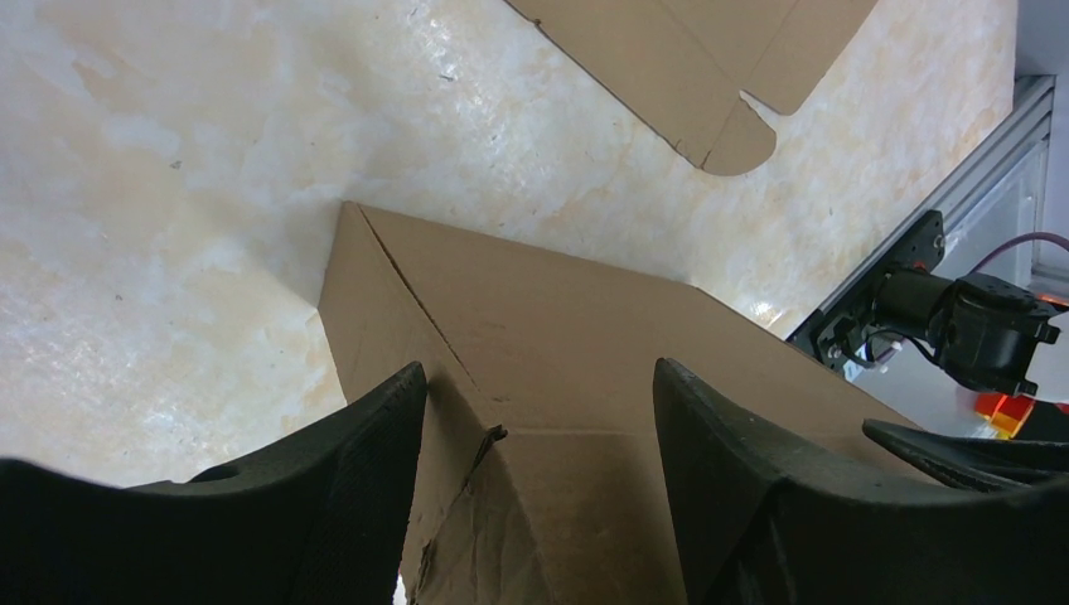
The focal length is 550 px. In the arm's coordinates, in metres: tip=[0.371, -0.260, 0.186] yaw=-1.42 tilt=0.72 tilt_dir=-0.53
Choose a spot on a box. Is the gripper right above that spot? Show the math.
Box: at (536, 328)
Going straight down, the gripper lands at: (500, 337)
Gap right in the picture ≈ 0.023 m
Gap up in the picture ≈ -0.008 m
Picture right, in the arm's axes = (cos(yaw), sin(yaw)) = (cos(-1.42), sin(-1.42)) = (0.150, -0.989)
Picture up, in the arm's axes = (-sin(yaw), cos(yaw)) = (0.989, 0.150)
Move = gap right * picture right + gap up * picture up = 0.023 * (0.150, -0.989) + (-0.008) * (0.989, 0.150) = (-0.004, -0.024) m
Target = tip + move = (0.371, -0.260) + (-0.004, -0.024) = (0.367, -0.284) m
Distance to move = sqrt((-0.004)^2 + (-0.024)^2) = 0.024 m
Lined up (within 0.02 m)? 0.024 >= 0.02, so no
